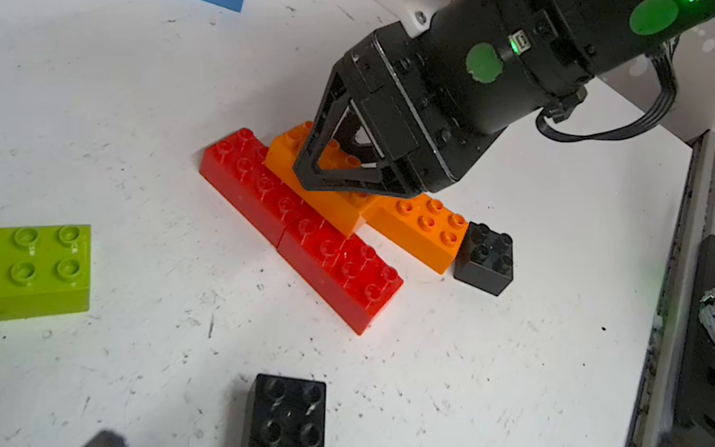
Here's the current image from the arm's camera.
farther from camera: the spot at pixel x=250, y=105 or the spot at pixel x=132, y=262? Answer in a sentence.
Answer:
I'd go with the spot at pixel x=250, y=105.
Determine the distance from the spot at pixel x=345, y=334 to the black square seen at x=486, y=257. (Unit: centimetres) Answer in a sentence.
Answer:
The distance is about 9.8 cm.
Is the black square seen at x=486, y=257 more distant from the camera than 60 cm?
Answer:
No.
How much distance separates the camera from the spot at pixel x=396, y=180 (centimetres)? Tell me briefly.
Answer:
24.4 cm.
